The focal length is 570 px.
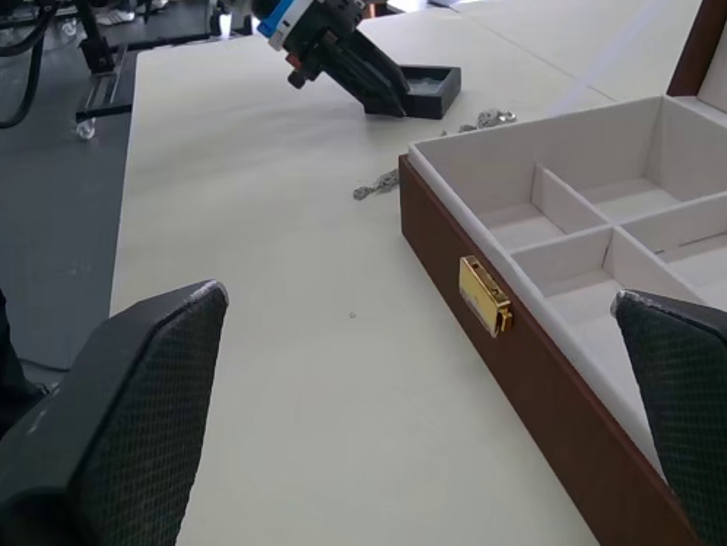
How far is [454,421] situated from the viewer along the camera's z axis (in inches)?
9.02

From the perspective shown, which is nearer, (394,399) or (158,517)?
(158,517)

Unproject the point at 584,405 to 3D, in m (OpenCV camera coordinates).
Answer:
(0.068, 0.041, 0.175)

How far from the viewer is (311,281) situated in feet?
1.006

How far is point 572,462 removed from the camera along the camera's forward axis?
0.625 ft

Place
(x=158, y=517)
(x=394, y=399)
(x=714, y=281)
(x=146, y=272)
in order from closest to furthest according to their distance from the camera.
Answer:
(x=158, y=517), (x=394, y=399), (x=714, y=281), (x=146, y=272)

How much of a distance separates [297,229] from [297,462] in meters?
0.161

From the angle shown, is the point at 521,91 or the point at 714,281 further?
the point at 521,91

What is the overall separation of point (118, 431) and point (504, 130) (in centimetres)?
28.6

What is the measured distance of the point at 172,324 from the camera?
79 millimetres

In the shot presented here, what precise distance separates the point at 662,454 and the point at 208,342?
7.5 cm

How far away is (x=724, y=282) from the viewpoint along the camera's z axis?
0.265 m

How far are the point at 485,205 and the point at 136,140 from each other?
0.298 m

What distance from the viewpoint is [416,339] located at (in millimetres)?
266

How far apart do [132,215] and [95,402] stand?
33.8cm

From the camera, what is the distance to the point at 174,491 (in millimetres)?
78

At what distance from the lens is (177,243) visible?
0.345 meters

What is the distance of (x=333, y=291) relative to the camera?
0.298 metres

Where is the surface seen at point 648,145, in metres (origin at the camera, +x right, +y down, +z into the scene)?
(0.172, -0.077, 0.335)

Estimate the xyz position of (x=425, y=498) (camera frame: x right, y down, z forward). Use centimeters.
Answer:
(2.2, 8.1, 20.4)

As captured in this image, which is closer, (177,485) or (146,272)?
(177,485)

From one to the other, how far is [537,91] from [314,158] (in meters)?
0.211

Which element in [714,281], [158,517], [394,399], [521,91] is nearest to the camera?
[158,517]
